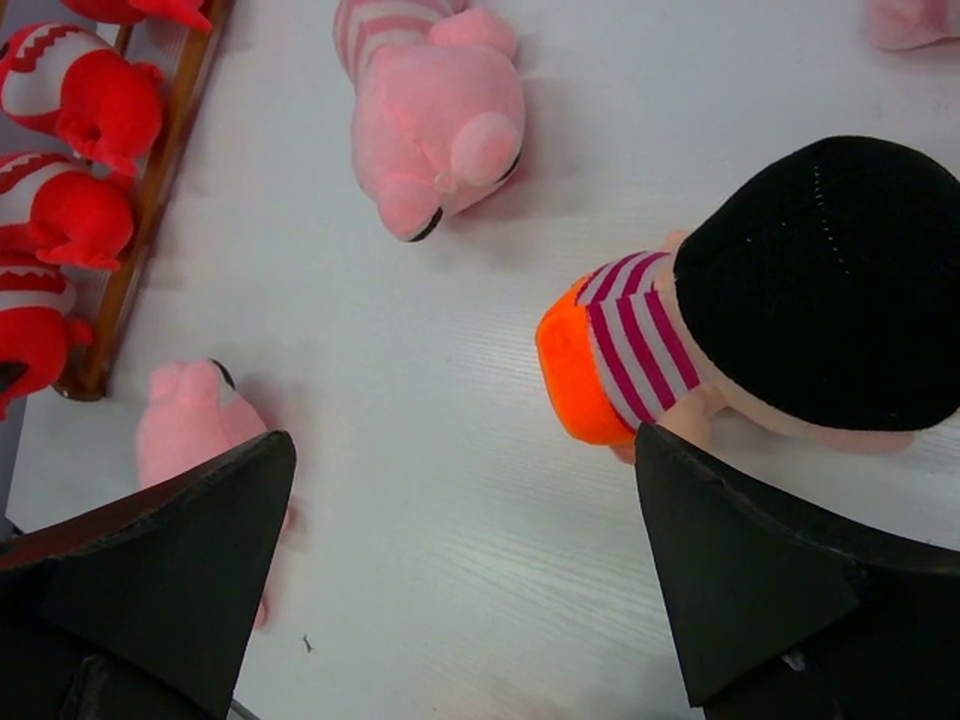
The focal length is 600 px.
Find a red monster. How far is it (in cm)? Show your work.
Location: (71, 89)
Edge pixels: (57, 136), (104, 42)
Size in pixels = sqrt((104 - 57)^2 + (136 - 42)^2) = 105 px
Real size: about 10.1 cm
Distance from the camera = focal length * real size / size in pixels = 600 * 10.1 / 105 = 57.7 cm
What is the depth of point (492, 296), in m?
0.36
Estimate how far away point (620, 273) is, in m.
0.24
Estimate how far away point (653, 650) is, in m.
0.28
